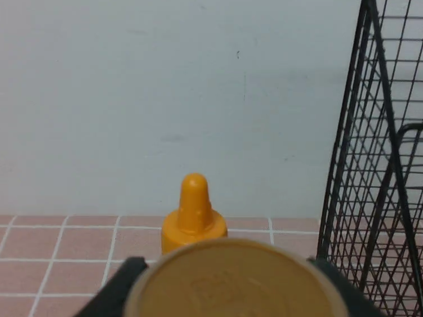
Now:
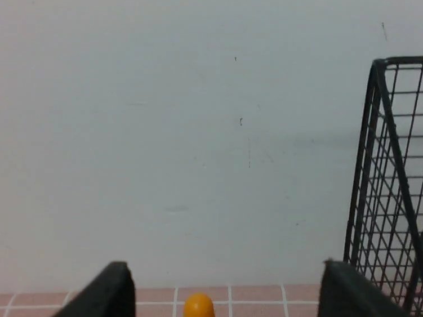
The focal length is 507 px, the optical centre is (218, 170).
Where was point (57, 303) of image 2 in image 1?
[57, 224]
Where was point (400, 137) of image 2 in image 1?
[388, 60]
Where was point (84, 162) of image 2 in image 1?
[82, 83]
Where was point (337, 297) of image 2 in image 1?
on the gripper
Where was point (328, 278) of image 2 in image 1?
on the gripper
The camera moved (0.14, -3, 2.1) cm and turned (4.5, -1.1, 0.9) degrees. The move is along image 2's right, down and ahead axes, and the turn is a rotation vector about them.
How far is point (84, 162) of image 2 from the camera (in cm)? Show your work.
Same point in image 1: (82, 83)
Lens distortion: small
Without the rotation = (82, 83) rotated by (-4.5, 1.1, -0.9) degrees = (93, 126)
Disparity in y = 126 - 162 = -36 px
Pixels from centre = 126 - 170 = -44 px
Depth = (focal length * move down - pixels from centre * move ahead) / disparity = (507 * (-3) - (-44) * 2.1) / (-36) = (-1521 - (-92.4)) / (-36) = -1428.6 / (-36) = 39.7 cm
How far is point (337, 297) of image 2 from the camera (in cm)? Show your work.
Same point in image 1: it moves with the camera, so can't triangulate
Estimated depth ≈ 10.3 cm
